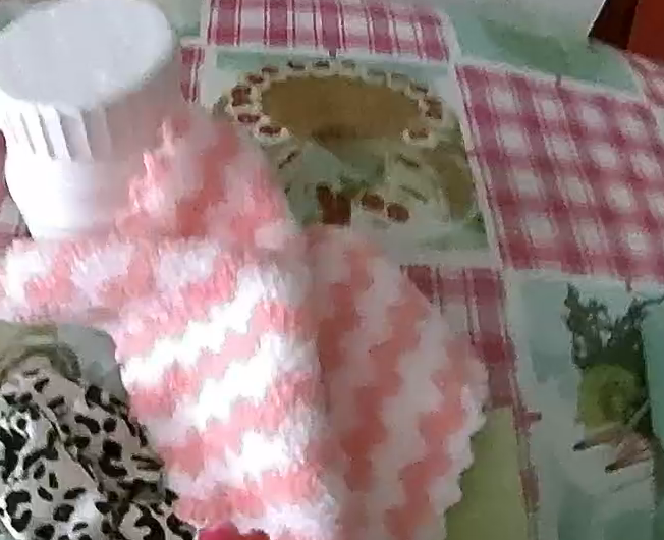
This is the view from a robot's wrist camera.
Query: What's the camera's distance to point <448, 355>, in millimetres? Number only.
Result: 171
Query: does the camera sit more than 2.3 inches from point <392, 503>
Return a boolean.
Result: true
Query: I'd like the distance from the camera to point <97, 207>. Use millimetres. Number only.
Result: 159
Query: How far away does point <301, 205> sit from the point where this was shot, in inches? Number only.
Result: 9.9
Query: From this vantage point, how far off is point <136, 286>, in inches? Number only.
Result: 5.7
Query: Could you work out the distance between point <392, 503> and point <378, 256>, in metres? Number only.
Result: 0.076
